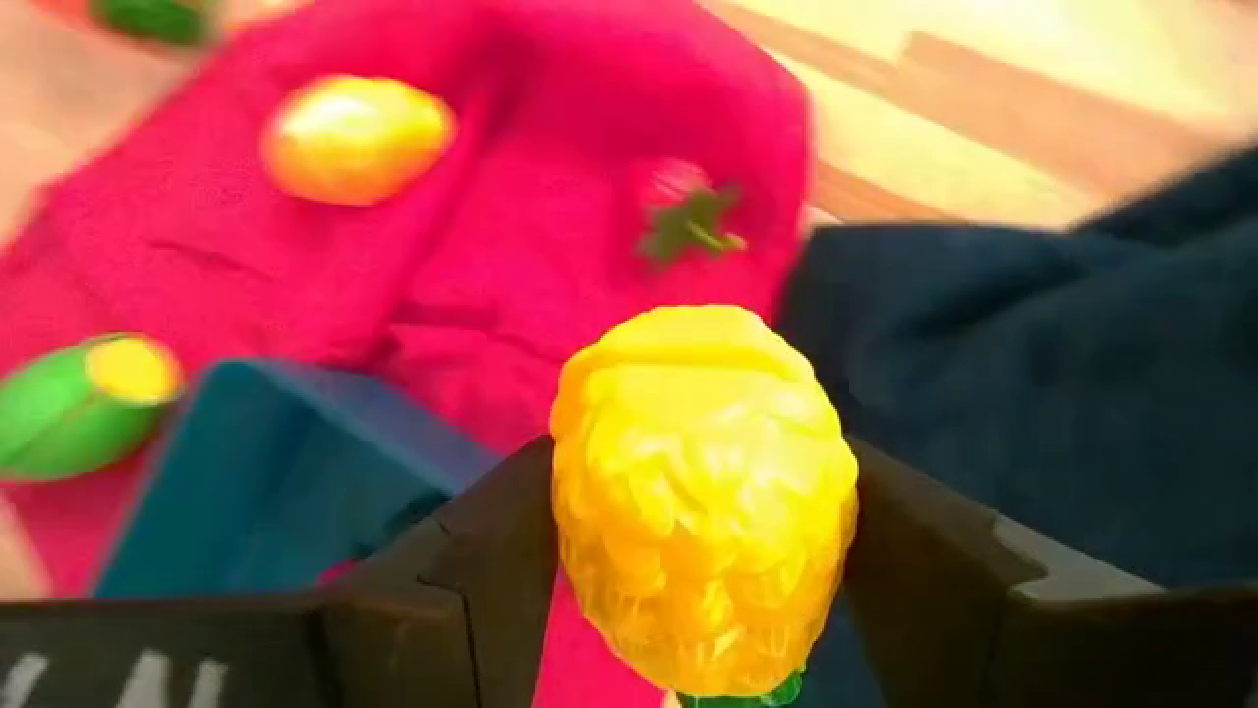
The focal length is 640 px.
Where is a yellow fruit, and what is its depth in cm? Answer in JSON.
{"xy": [702, 484], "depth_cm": 7.9}
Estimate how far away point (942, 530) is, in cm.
7.1
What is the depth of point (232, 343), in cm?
26.1
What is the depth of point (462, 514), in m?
0.077
